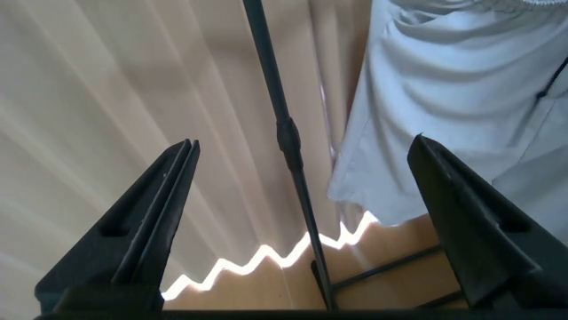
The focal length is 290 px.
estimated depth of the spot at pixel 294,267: 106.6 cm
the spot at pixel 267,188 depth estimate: 74.0 cm
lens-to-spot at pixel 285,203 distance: 80.8 cm
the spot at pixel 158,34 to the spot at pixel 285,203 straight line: 52.2 cm
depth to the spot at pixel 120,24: 42.9 cm
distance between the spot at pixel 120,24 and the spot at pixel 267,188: 46.6 cm
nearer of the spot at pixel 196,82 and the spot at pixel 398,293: the spot at pixel 196,82
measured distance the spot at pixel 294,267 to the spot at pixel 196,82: 79.5 cm
